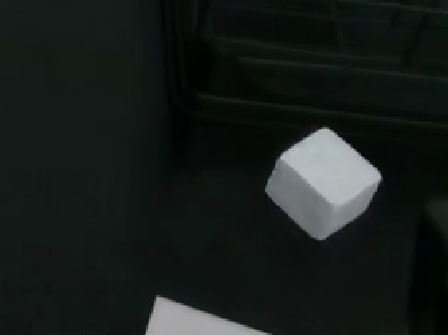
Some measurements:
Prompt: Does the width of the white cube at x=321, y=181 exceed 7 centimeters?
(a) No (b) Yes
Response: a

